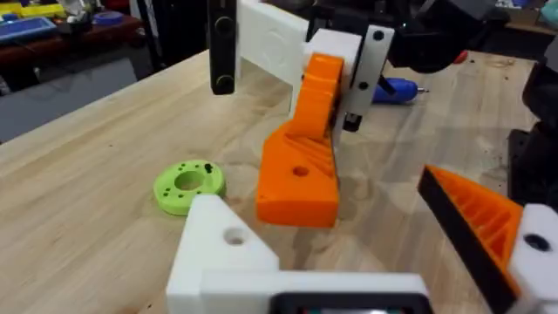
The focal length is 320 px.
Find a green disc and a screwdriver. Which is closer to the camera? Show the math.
Green disc: at (194, 177), depth ≈ 42.9 cm
Screwdriver: at (405, 87), depth ≈ 58.2 cm
Compare the depths: 42.9 < 58.2
Answer: green disc
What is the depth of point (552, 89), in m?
0.340
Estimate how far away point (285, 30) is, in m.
0.276
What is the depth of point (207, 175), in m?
0.417
